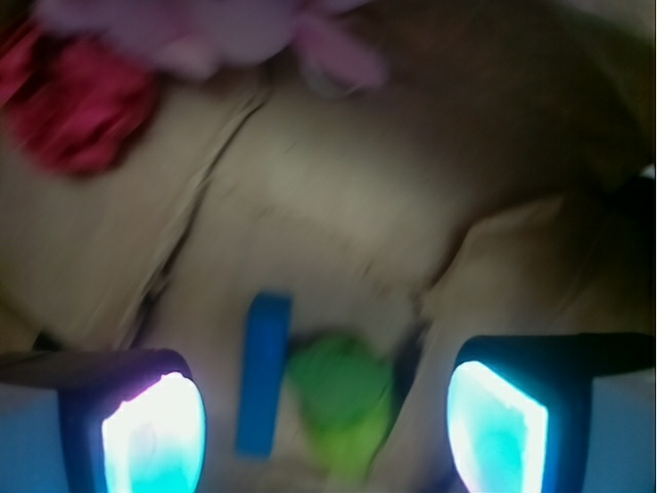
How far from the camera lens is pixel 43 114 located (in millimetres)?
113

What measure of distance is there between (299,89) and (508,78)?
0.086 m

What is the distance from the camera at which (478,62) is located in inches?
5.19

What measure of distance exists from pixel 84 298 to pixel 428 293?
148mm

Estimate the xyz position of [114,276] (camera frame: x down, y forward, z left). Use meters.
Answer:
(0.011, 0.142, 0.085)

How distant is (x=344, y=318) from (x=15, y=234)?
14.9cm

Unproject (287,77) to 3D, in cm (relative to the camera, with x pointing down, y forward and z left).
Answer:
(-6.8, 13.1, 0.9)

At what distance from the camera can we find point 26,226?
0.454 feet

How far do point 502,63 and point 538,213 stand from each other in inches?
2.51

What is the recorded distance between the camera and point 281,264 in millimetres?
145

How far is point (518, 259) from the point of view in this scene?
13.9cm

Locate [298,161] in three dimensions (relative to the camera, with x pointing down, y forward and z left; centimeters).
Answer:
(-3.6, 13.6, 0.6)

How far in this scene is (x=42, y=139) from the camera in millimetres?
117

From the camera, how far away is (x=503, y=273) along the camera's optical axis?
0.460 ft

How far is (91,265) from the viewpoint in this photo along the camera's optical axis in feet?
0.463

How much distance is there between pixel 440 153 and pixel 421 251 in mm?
40

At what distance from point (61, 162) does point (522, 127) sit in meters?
0.185

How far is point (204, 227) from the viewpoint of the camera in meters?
0.142
